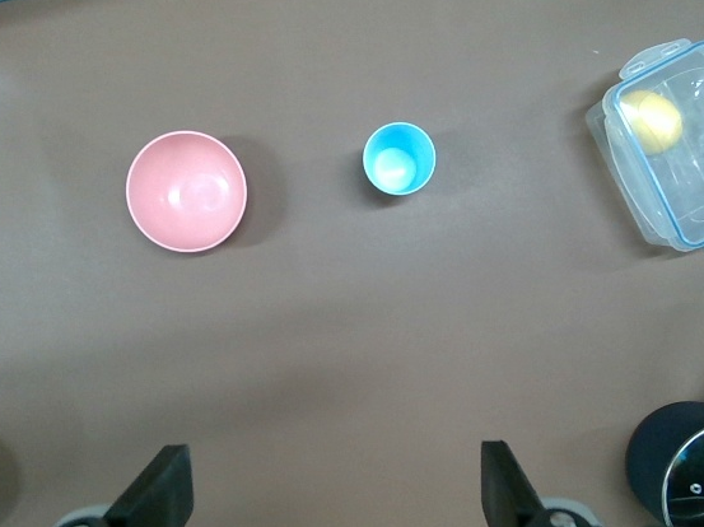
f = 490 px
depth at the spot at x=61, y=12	0.599 m
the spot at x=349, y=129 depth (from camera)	0.595 m
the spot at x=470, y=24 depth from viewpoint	0.585 m
